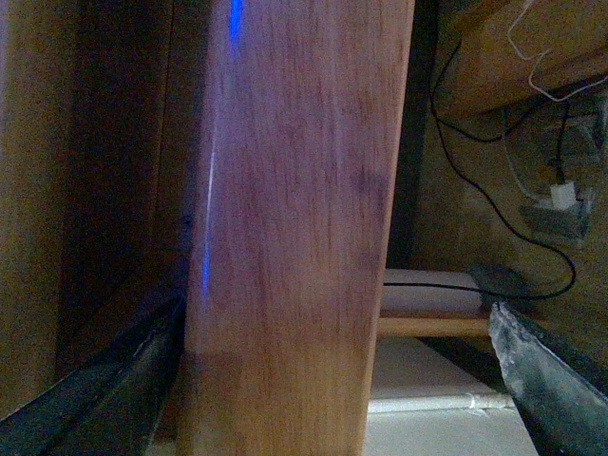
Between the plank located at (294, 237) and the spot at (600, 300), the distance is 750 millimeters.
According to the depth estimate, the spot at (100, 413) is 65 millimeters from the camera.
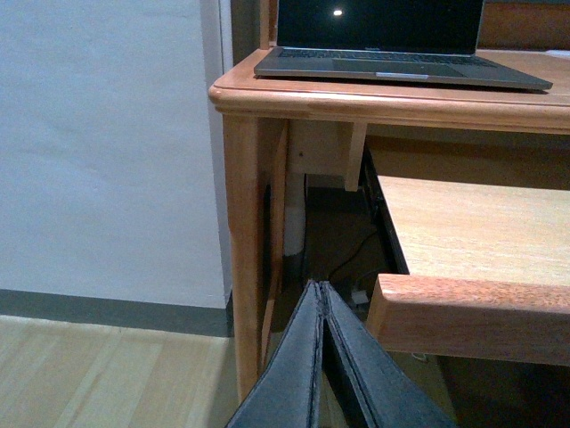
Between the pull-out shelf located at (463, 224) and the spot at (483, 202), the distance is 51 millimeters.
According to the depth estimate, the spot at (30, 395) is 816 millimeters from the camera.
